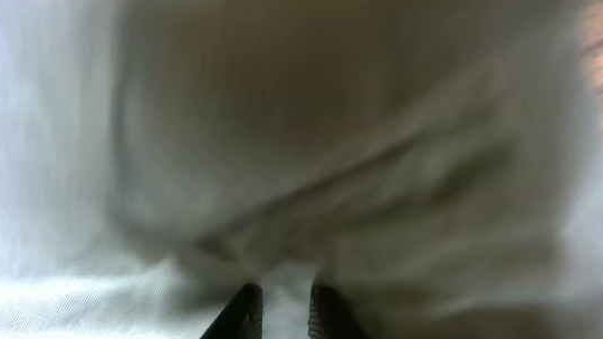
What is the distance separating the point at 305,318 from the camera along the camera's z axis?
0.101 meters

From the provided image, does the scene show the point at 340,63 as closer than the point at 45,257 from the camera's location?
Yes

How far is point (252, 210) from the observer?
0.092 meters

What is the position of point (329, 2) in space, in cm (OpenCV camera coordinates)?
(0.6, -3.4, 7.5)

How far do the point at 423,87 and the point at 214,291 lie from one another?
75 mm

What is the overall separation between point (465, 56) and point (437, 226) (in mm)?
39

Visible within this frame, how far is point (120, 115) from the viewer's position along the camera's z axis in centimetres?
8.9

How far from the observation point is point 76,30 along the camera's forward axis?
0.272ft

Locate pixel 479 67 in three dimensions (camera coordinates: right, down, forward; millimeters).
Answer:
(36, -21, 75)

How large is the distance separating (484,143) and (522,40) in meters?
0.021

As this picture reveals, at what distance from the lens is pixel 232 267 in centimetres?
9.7

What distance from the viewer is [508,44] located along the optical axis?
0.073 m

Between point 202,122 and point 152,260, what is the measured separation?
4.2 cm

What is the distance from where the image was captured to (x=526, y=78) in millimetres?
75

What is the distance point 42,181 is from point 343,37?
87 millimetres

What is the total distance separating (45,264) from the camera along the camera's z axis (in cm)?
10.0

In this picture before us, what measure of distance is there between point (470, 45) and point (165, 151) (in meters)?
0.073

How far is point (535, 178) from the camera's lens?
0.270 feet

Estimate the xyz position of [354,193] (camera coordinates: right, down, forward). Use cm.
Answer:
(1.3, 0.6, 8.8)
